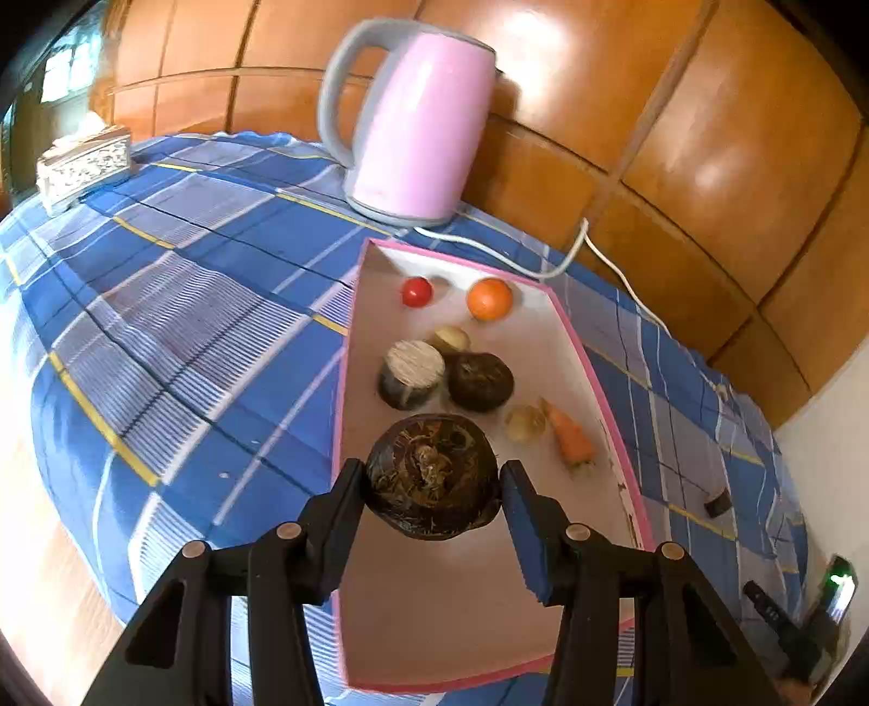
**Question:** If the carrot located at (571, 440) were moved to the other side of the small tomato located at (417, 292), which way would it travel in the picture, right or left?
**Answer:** left

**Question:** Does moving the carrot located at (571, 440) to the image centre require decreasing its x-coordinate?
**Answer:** yes

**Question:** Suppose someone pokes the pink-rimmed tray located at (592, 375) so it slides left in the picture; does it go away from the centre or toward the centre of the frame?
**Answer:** toward the centre

